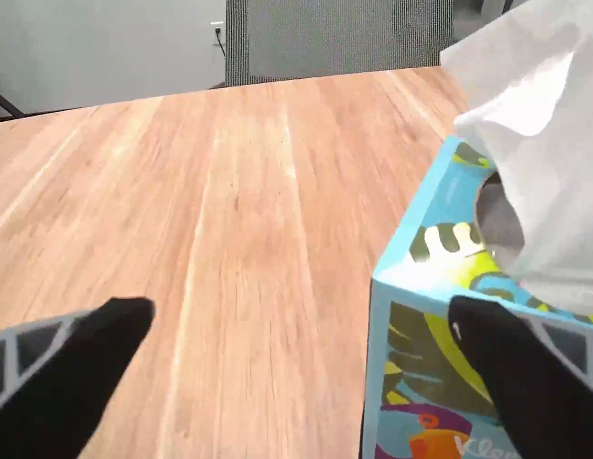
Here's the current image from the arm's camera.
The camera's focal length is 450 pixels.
Query: Checking: how far is the pale wood-grain counter at (112,191) from my camera right now?
Result: 437 mm.
Query: What distance separates the pale wood-grain counter at (112,191) from the spot at (471,208)?
Result: 375 mm.
Query: Is the spot at (369,127) less than 400 mm from the camera? Yes or no?
Result: No.
